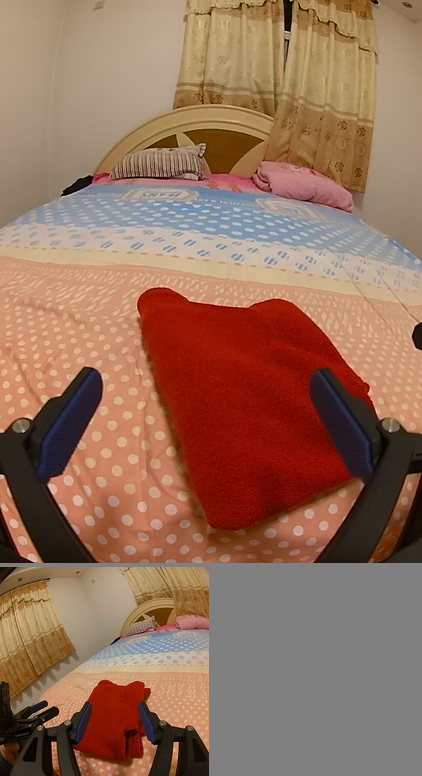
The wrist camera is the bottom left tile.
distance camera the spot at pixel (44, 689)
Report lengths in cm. 145.5
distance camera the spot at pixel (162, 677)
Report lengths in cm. 33.9
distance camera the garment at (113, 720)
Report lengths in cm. 20.1
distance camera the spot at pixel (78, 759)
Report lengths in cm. 20.4
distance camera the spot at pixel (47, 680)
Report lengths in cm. 150.1
